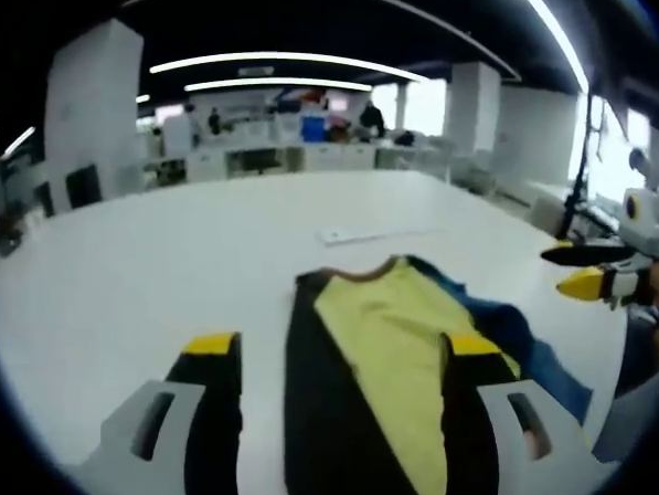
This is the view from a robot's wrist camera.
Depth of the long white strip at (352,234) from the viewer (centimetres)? Roughly 49.0 centimetres
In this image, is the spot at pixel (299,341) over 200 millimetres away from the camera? Yep
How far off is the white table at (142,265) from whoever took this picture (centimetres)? Roughly 34.5 centimetres
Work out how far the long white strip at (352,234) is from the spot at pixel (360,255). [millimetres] Roughly 79 millimetres
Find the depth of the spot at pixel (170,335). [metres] Roughly 0.233 metres
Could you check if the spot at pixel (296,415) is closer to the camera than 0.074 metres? Nope
